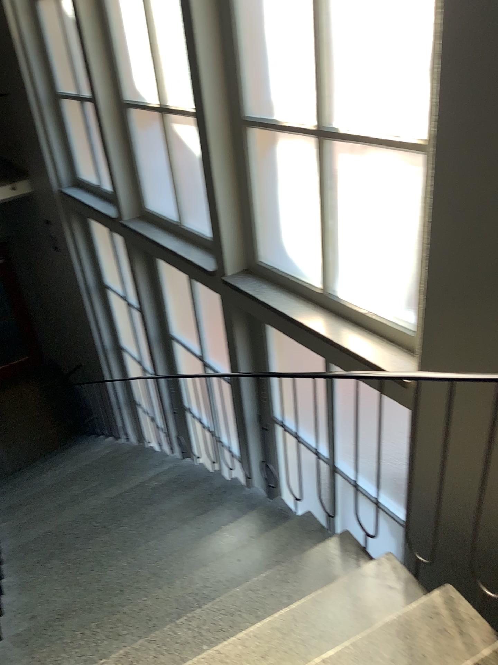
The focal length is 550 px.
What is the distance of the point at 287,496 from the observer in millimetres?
3180

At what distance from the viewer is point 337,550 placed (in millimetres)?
2484

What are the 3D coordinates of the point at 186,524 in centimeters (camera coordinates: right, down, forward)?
(-38, 117, 335)

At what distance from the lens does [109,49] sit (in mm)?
4113

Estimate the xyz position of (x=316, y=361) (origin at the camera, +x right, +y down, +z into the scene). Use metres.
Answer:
(0.41, 0.19, 3.44)

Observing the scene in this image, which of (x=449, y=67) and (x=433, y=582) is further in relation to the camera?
(x=433, y=582)

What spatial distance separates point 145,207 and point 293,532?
2840mm

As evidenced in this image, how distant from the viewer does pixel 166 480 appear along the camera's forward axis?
14.9 feet

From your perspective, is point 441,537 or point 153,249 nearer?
point 441,537

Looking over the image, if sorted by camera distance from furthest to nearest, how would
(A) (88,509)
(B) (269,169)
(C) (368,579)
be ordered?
(A) (88,509), (B) (269,169), (C) (368,579)

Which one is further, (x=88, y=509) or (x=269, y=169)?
(x=88, y=509)

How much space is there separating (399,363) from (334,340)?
0.37 metres

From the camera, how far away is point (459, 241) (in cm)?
183

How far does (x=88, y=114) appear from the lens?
4422 mm

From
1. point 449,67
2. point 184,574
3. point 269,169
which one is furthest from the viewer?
point 269,169

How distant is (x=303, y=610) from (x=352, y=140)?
74.9 inches

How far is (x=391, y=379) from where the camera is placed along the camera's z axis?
2438 millimetres

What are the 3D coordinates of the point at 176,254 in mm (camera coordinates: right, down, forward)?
(-534, -551, 4008)

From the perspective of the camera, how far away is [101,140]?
4449 mm

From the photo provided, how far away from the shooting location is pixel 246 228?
3352 millimetres

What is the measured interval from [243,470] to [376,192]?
92.7 inches

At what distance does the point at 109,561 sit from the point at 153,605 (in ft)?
2.52

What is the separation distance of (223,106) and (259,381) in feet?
5.74
